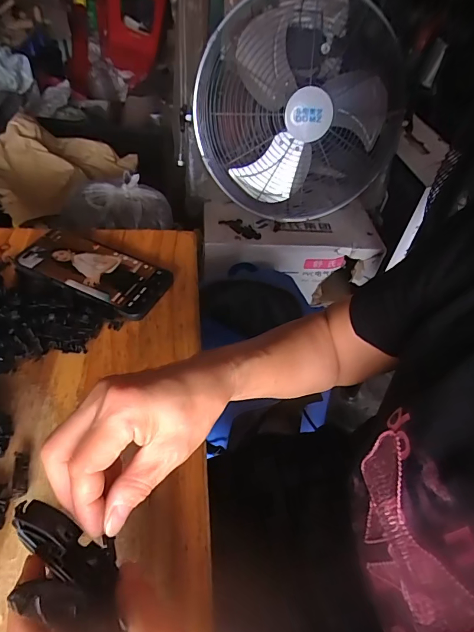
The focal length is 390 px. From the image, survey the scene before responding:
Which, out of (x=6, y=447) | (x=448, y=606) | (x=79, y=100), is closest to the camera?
(x=448, y=606)

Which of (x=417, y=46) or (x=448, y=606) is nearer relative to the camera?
(x=448, y=606)

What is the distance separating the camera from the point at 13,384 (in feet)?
1.155

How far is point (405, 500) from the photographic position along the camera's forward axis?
0.241 metres

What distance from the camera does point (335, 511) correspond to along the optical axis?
367 millimetres

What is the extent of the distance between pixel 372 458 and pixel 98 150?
116.6cm

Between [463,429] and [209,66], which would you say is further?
[209,66]

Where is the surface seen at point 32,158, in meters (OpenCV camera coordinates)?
(-0.504, -0.387, 0.983)

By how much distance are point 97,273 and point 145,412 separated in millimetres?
269

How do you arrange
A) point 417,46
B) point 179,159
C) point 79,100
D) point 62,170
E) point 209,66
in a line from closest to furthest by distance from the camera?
point 209,66, point 62,170, point 179,159, point 417,46, point 79,100

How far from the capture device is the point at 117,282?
43.1 cm

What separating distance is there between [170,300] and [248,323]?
0.318 m

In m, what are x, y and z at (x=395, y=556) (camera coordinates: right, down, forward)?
(0.103, 0.156, 0.252)

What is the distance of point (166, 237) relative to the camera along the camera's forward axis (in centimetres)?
50.5

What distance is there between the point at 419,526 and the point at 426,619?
5.1cm

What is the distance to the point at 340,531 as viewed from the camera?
1.164ft

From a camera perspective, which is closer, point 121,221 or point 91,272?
point 91,272

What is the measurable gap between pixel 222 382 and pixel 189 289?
0.211 meters

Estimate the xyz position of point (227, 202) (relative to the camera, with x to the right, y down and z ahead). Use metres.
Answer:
(-0.024, -0.283, 0.996)

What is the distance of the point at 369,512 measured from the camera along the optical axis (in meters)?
0.322

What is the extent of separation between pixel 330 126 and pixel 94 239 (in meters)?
0.570

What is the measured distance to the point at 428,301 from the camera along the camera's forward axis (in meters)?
0.262

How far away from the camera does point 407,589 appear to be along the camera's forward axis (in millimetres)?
241
